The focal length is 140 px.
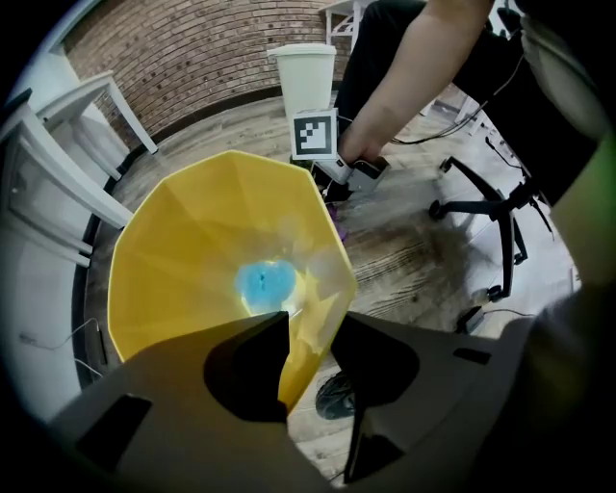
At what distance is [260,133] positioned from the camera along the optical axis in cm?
65.5

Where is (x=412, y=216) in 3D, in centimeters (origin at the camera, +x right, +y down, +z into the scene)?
(36.2, -9.2, 43.7)

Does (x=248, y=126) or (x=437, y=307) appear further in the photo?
(x=248, y=126)

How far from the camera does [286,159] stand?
1.796ft

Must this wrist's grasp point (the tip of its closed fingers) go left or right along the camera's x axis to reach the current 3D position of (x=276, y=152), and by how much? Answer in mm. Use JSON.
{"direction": "left", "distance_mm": 146}

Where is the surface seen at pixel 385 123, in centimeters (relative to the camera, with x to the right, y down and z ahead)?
(10.9, -16.8, 15.6)

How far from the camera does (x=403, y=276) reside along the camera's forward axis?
362 millimetres

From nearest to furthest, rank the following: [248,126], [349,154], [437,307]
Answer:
1. [349,154]
2. [437,307]
3. [248,126]

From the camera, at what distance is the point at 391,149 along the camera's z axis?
0.586m

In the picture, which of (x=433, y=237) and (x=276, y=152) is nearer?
(x=433, y=237)

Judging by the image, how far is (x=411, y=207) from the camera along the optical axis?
45.1cm

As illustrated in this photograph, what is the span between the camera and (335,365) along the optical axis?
28.2 centimetres

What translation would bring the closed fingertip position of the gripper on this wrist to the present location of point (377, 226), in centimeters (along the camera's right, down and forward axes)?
(20.6, -10.2, 31.1)

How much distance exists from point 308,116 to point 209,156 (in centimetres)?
72.3

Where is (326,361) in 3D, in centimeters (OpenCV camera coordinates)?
(4.4, 28.3, 28.7)

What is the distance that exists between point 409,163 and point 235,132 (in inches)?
37.69

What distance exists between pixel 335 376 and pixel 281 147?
82.9 cm

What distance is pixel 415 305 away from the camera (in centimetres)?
33.2

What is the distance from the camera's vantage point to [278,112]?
0.776 meters

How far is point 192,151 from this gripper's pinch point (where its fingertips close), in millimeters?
1054

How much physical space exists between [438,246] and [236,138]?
3.465 feet

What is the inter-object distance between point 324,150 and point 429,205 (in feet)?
1.733

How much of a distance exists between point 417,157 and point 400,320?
758 mm

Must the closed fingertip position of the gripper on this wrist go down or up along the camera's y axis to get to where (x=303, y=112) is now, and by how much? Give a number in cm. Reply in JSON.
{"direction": "up", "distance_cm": 23.1}

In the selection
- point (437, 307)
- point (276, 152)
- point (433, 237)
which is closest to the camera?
point (437, 307)

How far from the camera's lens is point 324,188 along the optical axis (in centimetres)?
23.6

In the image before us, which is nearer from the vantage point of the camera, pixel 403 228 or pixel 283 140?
pixel 403 228
